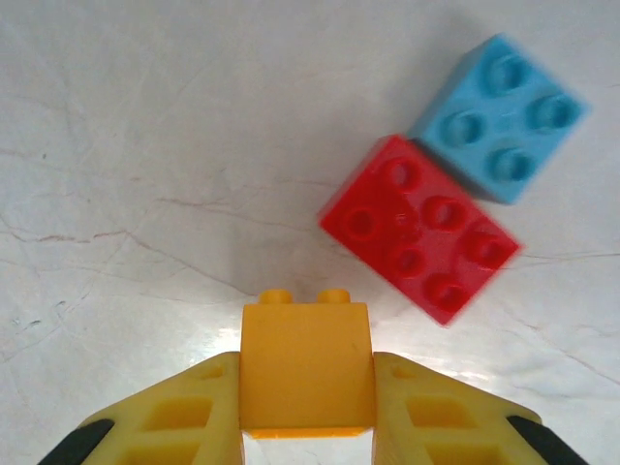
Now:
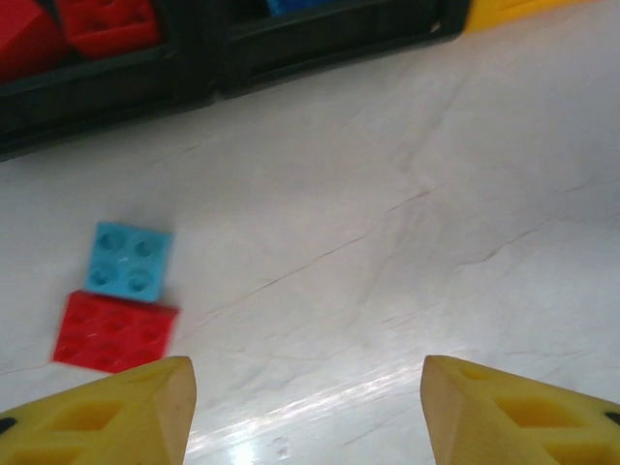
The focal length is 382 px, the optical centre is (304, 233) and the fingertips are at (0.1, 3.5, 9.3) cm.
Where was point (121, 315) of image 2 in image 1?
[451, 206]
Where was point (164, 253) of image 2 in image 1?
[561, 137]
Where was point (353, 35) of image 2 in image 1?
out of view
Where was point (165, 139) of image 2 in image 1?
out of view
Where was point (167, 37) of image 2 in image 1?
out of view
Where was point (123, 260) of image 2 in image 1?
[501, 115]
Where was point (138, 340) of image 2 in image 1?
[454, 257]
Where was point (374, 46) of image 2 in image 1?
out of view
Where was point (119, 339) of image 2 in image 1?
[430, 243]
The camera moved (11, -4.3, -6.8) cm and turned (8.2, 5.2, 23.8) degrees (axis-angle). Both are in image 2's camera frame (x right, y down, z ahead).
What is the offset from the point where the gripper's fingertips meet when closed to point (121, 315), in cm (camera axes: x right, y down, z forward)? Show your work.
Same point in image 1: (451, 206)
Lens distortion: small
Without the rotation = (451, 206) rotated by (-8.2, -5.2, -23.8) degrees = (401, 211)
Parallax in x = 401 - 121 = 280 px
Pixels from centre = 401 - 304 = 97 px
Depth = (focal length × move right - pixels from centre × move ahead) / parallax = (382 × 11 - 97 × (-6.8)) / 280 = (4202 - (-659.6)) / 280 = 4861.6 / 280 = 17.4 cm
Right of the camera = (x - centre x) × depth / focal length = (121 - 304) × 17.4 / 382 = -8.3 cm
Down from the camera = (y - centre y) × depth / focal length = (315 - 233) × 17.4 / 382 = 3.7 cm
From the fingertips = (right, down, depth) - fingertips = (-8.3, 3.7, 17.4) - (0.1, 3.5, 9.3) = (-8.4, 0.2, 8.1) cm
Would the fingertips close on that exact spot? no
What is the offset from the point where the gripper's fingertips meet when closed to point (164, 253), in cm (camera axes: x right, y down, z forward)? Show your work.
Same point in image 1: (561, 137)
Lens distortion: small
Without the rotation = (561, 137) rotated by (-8.2, -5.2, -23.8) degrees = (462, 116)
Parallax in x = 462 - 164 = 298 px
Pixels from centre = 462 - 304 = 158 px
Depth = (focal length × move right - pixels from centre × move ahead) / parallax = (382 × 11 - 158 × (-6.8)) / 298 = (4202 - (-1074.4)) / 298 = 5276.4 / 298 = 17.7 cm
Right of the camera = (x - centre x) × depth / focal length = (164 - 304) × 17.7 / 382 = -6.5 cm
Down from the camera = (y - centre y) × depth / focal length = (253 - 233) × 17.7 / 382 = 0.9 cm
From the fingertips = (right, down, depth) - fingertips = (-6.5, 0.9, 17.7) - (0.1, 3.5, 9.3) = (-6.6, -2.6, 8.4) cm
Would the fingertips close on that exact spot? no
